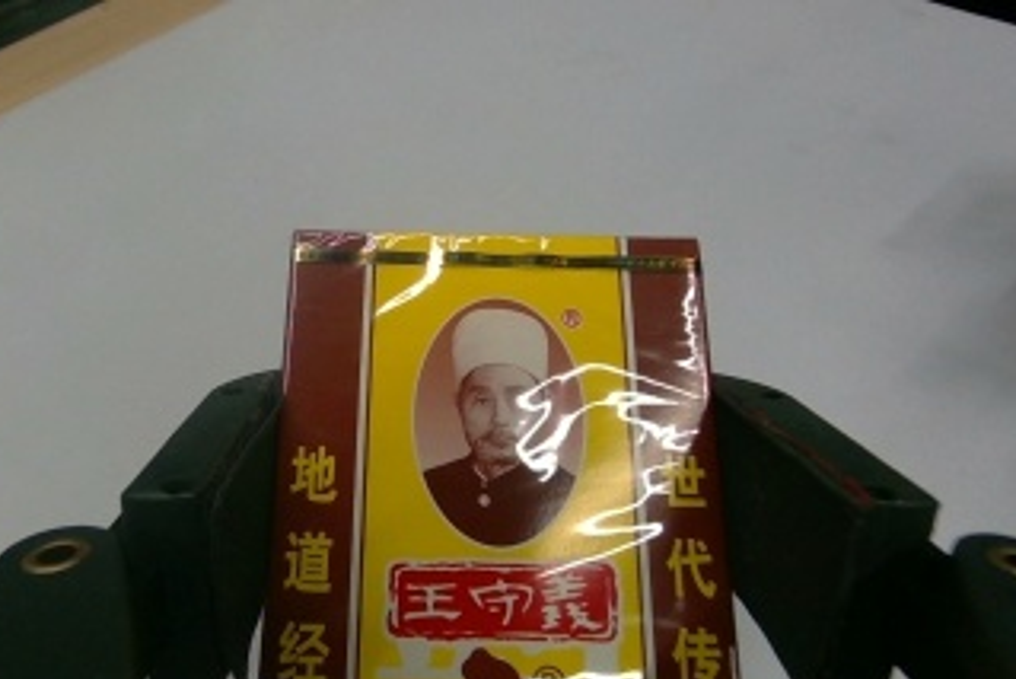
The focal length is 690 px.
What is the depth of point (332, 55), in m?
0.303
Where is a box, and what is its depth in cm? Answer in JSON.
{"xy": [501, 610], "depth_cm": 7.4}
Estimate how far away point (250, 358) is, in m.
0.212
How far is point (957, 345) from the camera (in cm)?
20.1
